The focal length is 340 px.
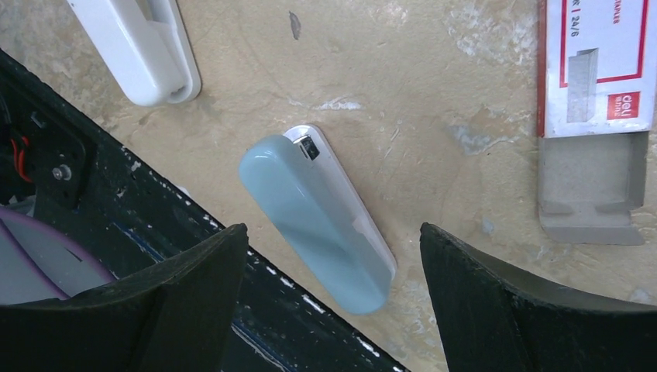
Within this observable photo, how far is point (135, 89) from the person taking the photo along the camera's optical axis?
187 mm

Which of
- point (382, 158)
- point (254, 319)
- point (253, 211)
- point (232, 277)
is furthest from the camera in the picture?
point (254, 319)

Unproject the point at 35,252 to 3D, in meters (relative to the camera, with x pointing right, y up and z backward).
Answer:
(-0.291, -0.060, -0.323)

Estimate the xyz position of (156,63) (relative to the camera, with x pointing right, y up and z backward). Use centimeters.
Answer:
(-9.8, 7.0, -18.4)

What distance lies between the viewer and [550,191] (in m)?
0.157

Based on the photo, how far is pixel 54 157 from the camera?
0.271 metres

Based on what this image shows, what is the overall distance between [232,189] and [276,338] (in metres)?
0.114

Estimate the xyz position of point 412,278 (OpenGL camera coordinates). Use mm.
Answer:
(46, -52, -200)

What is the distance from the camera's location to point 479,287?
0.089 m

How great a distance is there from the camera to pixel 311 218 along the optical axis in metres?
0.156

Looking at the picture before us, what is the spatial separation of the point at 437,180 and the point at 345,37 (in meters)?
0.090

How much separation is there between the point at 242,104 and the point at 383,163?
0.095m

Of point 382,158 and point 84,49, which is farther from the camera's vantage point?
point 84,49

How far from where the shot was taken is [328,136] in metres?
0.195

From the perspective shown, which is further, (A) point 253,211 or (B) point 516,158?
(A) point 253,211

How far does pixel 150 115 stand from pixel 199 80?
54 millimetres

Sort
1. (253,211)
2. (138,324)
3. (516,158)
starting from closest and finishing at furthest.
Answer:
(138,324)
(516,158)
(253,211)

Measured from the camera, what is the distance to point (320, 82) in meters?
0.188

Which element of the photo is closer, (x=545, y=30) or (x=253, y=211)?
(x=545, y=30)

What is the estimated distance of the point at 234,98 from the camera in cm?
21.0

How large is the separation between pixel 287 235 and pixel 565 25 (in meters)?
0.147

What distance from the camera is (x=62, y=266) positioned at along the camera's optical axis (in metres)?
0.314

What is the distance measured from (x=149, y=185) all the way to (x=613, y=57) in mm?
282
